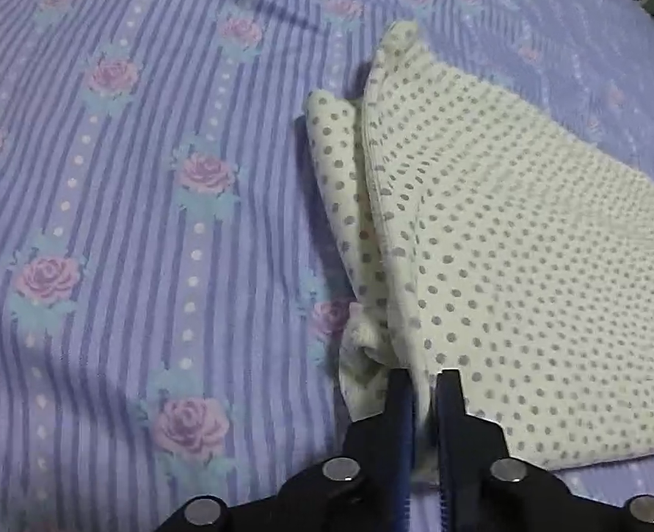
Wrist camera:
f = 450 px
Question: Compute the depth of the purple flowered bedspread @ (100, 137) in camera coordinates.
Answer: Its depth is about 14.1 centimeters.

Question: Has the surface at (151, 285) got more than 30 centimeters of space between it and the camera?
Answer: No.

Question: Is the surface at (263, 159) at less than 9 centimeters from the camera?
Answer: No.

